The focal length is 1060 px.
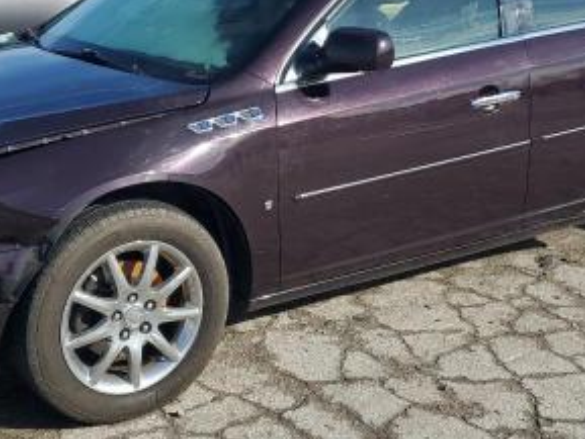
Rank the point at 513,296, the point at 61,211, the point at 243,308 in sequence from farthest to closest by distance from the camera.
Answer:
the point at 513,296, the point at 243,308, the point at 61,211

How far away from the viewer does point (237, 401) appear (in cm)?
362

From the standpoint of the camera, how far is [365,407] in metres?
3.58

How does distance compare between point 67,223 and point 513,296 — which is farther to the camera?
point 513,296

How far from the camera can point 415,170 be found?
3950 millimetres

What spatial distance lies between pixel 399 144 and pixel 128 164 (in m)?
1.09

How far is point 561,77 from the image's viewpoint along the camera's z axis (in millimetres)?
4299

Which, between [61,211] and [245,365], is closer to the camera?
[61,211]

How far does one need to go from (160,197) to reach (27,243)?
523 millimetres

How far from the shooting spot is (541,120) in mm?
4267

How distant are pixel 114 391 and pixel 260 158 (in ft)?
2.98

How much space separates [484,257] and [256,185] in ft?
5.61

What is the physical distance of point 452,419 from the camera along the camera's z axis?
352 cm

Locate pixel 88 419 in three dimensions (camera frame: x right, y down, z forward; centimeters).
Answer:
(-66, 64, 336)

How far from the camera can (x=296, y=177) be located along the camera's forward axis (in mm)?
3664

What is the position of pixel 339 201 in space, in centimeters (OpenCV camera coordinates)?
(16, -7, 379)

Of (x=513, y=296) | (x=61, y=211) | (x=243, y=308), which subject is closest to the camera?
(x=61, y=211)

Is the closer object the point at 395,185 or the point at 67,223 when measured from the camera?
the point at 67,223

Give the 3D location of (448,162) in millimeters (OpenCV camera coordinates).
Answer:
(584, -215, 4031)

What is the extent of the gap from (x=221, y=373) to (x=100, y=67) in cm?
120

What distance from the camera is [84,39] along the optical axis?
13.8 ft

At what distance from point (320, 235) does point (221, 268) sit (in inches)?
17.4

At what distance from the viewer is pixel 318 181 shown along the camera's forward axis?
3717 millimetres
